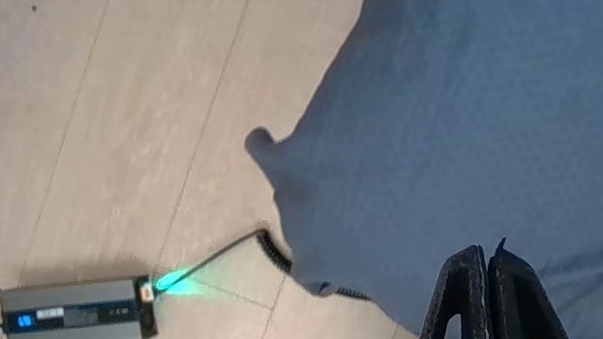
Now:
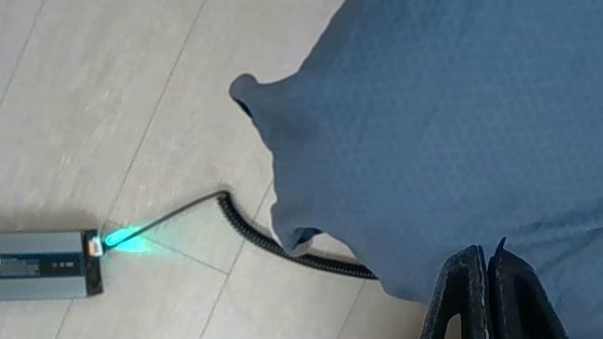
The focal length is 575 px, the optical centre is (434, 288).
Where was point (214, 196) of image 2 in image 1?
[254, 235]
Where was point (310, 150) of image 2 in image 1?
[310, 210]
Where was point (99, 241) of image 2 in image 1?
[150, 286]
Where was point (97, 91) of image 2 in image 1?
[140, 144]
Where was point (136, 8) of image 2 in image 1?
[170, 62]
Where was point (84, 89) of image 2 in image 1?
[128, 144]
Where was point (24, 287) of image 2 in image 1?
[86, 334]
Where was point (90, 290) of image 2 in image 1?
[145, 333]
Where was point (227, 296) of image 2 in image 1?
[272, 330]
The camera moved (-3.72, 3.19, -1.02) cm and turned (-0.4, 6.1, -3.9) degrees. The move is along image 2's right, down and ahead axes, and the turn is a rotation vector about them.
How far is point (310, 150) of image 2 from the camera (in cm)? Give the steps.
Same point in image 1: (310, 210)
Lens distortion: small
Without the rotation = (310, 210) rotated by (0.4, -6.1, 3.9) degrees = (250, 193)
Shift in x = 250 - 310 = -60 px
Pixels from centre = 250 - 434 = -184 px
Depth = (focal length * move right - pixels from centre * move ahead) / shift = (575 * (-3.72) - (-184) * (-1.02)) / (-60) = (-2139 - 187.68) / (-60) = -2326.68 / (-60) = 38.8 cm
